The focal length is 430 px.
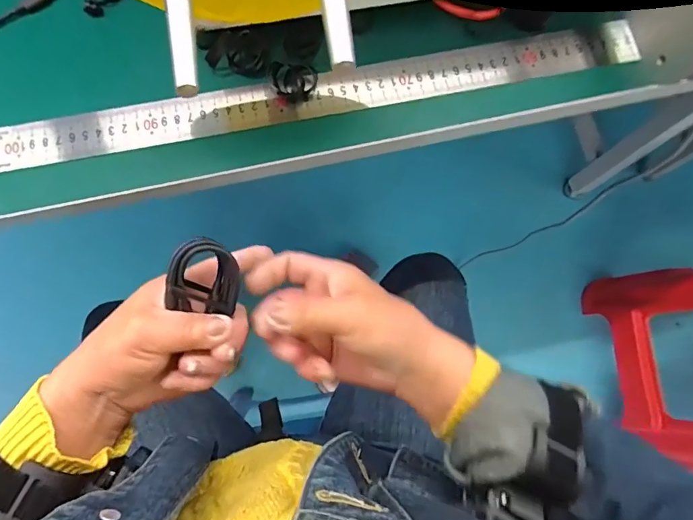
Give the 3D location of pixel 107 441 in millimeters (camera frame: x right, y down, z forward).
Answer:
(-151, 114, 263)

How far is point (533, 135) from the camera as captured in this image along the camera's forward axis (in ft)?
3.889

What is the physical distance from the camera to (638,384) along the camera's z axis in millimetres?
906

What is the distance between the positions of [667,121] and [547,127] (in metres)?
0.320

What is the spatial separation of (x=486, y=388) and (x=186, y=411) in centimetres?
34.5

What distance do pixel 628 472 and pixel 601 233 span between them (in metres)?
1.012

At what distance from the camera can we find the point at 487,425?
0.804 ft

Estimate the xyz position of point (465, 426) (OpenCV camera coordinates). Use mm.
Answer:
(67, 95, 252)

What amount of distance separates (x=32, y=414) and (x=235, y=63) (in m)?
0.279

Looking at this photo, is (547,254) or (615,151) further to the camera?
(547,254)

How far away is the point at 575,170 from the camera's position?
113.4 centimetres

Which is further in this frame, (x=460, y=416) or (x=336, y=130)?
(x=336, y=130)

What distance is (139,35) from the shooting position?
1.200ft

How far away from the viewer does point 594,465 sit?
241mm

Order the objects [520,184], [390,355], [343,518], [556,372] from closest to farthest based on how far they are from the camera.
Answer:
1. [343,518]
2. [390,355]
3. [556,372]
4. [520,184]

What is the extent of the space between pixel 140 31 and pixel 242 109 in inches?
5.25

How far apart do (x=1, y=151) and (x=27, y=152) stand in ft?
0.070

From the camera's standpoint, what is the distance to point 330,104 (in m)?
0.332

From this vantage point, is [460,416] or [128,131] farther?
[128,131]

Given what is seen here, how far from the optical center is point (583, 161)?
3.665 feet

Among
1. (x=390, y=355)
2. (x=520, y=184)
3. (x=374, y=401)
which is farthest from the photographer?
(x=520, y=184)

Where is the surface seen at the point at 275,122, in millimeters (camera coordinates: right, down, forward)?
(-56, -106, 331)

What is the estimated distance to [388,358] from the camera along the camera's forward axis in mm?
251
